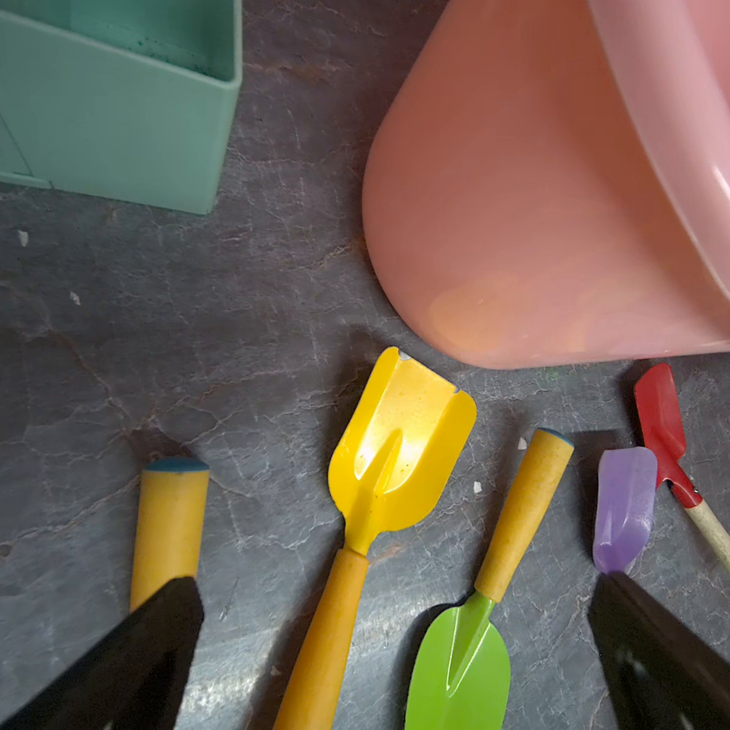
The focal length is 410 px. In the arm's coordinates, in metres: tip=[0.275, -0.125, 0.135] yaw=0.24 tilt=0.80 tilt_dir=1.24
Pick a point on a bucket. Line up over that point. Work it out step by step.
Bucket: at (699, 206)
Spot straight below the gripper: (271, 514)
Error right in the image: about 0.039 m
Error up in the image: about 0.076 m
Image right, in the arm's axes = (cos(yaw), sin(yaw)) = (cos(0.24), sin(0.24)) = (0.971, 0.238)
Image up, in the arm's axes = (-sin(yaw), cos(yaw)) = (-0.238, 0.971)
Move = error right * image right + error up * image up = 0.039 * (0.971, 0.238) + 0.076 * (-0.238, 0.971) = (0.020, 0.083) m
New position = tip + move = (0.275, -0.125) + (0.020, 0.083) = (0.295, -0.042) m
Length of the move = sqrt(0.020^2 + 0.083^2) = 0.085 m
Lined up already (within 0.02 m)? 0.085 >= 0.02, so no
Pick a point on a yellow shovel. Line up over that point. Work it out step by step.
Yellow shovel: at (403, 442)
Spot straight below the gripper: (271, 514)
Error right in the image: about 0.070 m
Error up in the image: about 0.032 m
Image right, in the arm's axes = (cos(yaw), sin(yaw)) = (cos(0.24), sin(0.24)) = (0.971, 0.238)
Image up, in the arm's axes = (-sin(yaw), cos(yaw)) = (-0.238, 0.971)
Move = error right * image right + error up * image up = 0.070 * (0.971, 0.238) + 0.032 * (-0.238, 0.971) = (0.060, 0.048) m
New position = tip + move = (0.275, -0.125) + (0.060, 0.048) = (0.335, -0.077) m
Length of the move = sqrt(0.060^2 + 0.048^2) = 0.077 m
Lined up already (within 0.02 m)? 0.077 >= 0.02, so no
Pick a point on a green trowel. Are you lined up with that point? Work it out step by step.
Green trowel: at (459, 688)
Spot straight below the gripper: (271, 514)
Error right in the image: about 0.112 m
Error up in the image: about -0.098 m
Image right, in the arm's axes = (cos(yaw), sin(yaw)) = (cos(0.24), sin(0.24)) = (0.971, 0.238)
Image up, in the arm's axes = (-sin(yaw), cos(yaw)) = (-0.238, 0.971)
Move = error right * image right + error up * image up = 0.112 * (0.971, 0.238) + (-0.098) * (-0.238, 0.971) = (0.132, -0.069) m
New position = tip + move = (0.275, -0.125) + (0.132, -0.069) = (0.407, -0.194) m
Length of the move = sqrt(0.132^2 + (-0.069)^2) = 0.149 m
Lined up (within 0.02 m)? 0.149 >= 0.02, so no
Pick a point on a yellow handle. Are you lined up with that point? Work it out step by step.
Yellow handle: at (549, 452)
Spot straight below the gripper: (271, 514)
Error right in the image: about 0.159 m
Error up in the image: about 0.027 m
Image right, in the arm's axes = (cos(yaw), sin(yaw)) = (cos(0.24), sin(0.24)) = (0.971, 0.238)
Image up, in the arm's axes = (-sin(yaw), cos(yaw)) = (-0.238, 0.971)
Move = error right * image right + error up * image up = 0.159 * (0.971, 0.238) + 0.027 * (-0.238, 0.971) = (0.148, 0.064) m
New position = tip + move = (0.275, -0.125) + (0.148, 0.064) = (0.423, -0.061) m
Length of the move = sqrt(0.148^2 + 0.064^2) = 0.161 m
Lined up (within 0.02 m)? 0.161 >= 0.02, so no
